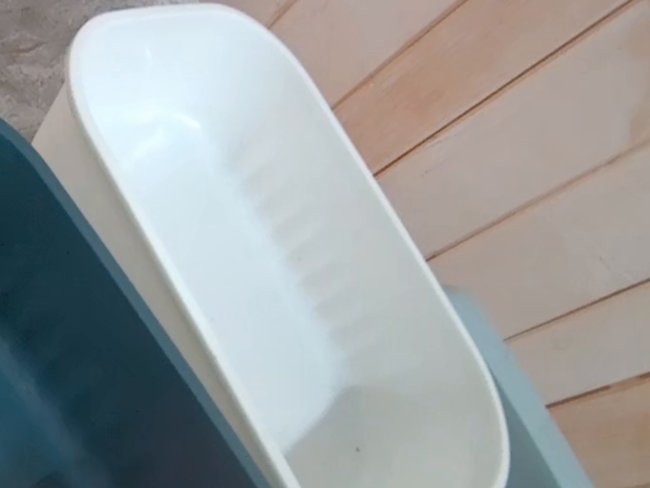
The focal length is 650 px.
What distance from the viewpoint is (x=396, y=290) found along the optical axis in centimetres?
36.6

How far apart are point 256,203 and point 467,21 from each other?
180 mm

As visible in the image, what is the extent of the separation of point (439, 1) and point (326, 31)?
0.07m

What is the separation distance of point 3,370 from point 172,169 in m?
0.16

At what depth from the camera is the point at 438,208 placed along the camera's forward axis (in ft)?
1.68

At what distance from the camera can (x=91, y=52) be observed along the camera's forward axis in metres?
0.25

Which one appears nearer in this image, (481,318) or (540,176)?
(481,318)

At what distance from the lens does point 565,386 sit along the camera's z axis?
0.52 metres

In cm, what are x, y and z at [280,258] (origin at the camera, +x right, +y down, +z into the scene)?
(-2.7, 0.8, 38.0)

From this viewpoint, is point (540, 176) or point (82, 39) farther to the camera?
point (540, 176)

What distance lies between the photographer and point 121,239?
0.751 feet

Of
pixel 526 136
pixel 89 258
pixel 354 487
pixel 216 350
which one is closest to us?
pixel 89 258

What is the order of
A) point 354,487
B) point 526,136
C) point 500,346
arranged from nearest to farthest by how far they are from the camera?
1. point 354,487
2. point 500,346
3. point 526,136

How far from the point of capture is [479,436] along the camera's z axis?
13.57 inches

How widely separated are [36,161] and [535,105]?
0.35 m

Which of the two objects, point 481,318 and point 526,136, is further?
point 526,136

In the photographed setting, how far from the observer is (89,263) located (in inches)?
7.92

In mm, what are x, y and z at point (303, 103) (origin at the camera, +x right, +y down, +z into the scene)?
(-14, -67, 360)

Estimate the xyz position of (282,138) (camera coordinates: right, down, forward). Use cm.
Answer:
(-2.5, -5.2, 36.8)

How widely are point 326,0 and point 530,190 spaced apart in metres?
0.18

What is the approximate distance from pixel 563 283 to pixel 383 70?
0.17m

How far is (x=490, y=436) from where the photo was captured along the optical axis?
1.127 feet

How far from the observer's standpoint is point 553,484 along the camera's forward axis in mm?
371
